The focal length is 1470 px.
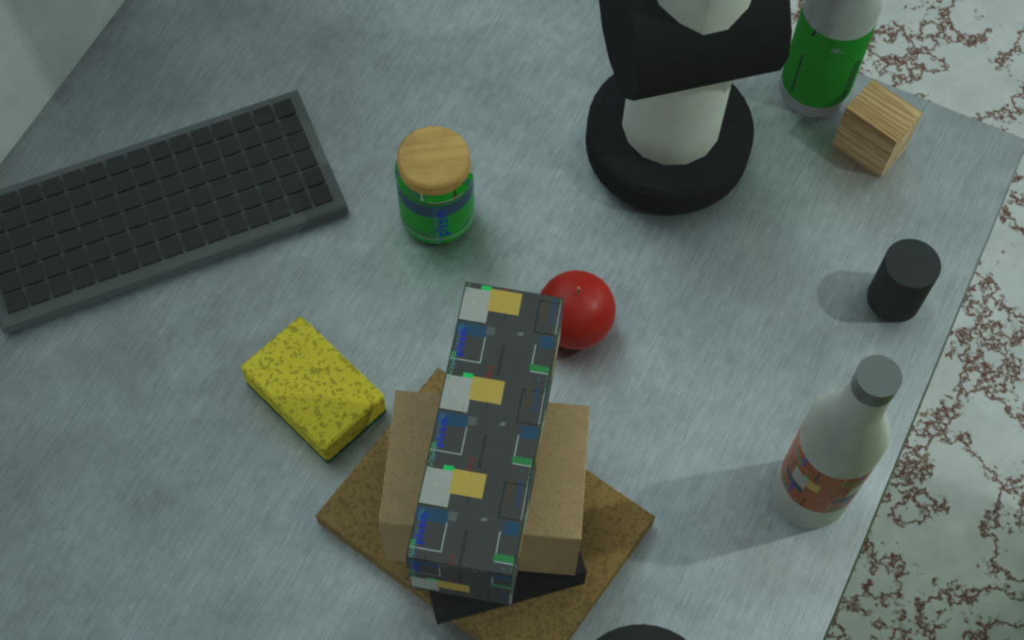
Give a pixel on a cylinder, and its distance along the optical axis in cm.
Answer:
(903, 280), 117.3 cm

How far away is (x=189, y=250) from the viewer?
1233mm

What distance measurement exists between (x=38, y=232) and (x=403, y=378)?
1.096 ft

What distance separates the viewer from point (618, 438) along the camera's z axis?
3.873 feet

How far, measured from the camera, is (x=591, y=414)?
118.9cm

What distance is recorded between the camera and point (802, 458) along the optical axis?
1.060m

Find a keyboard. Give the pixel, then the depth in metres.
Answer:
[161, 209], 1.248 metres

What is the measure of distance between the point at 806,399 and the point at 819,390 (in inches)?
0.56

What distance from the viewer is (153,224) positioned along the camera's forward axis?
124.1 centimetres

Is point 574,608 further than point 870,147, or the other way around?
point 870,147

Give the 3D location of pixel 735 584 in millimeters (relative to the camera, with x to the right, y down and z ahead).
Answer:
(172, 203, 1130)

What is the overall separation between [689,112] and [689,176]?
8.1 cm

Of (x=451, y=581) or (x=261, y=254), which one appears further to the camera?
(x=261, y=254)

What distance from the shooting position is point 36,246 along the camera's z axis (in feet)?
4.050

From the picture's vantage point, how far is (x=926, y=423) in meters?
1.984

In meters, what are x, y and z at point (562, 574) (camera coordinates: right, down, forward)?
(0.036, 0.185, 1.074)

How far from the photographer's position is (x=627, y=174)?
4.088ft

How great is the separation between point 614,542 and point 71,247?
514 mm

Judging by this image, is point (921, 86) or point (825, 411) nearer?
point (825, 411)
